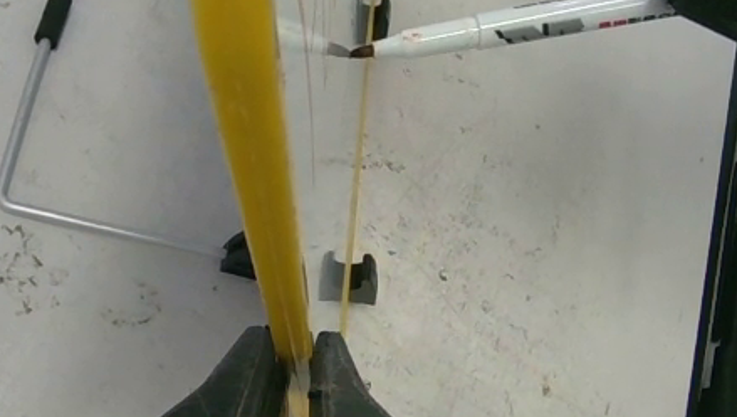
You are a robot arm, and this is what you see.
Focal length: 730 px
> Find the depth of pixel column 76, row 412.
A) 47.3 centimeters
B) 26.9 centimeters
B
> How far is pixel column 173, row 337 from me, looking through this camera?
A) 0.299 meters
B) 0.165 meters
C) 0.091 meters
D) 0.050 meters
A
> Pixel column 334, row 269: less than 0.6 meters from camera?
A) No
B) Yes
B
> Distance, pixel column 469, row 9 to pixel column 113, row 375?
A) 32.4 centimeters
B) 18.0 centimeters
A
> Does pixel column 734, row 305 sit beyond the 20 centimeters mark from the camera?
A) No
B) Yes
B
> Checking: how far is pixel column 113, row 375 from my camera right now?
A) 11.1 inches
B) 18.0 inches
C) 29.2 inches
A
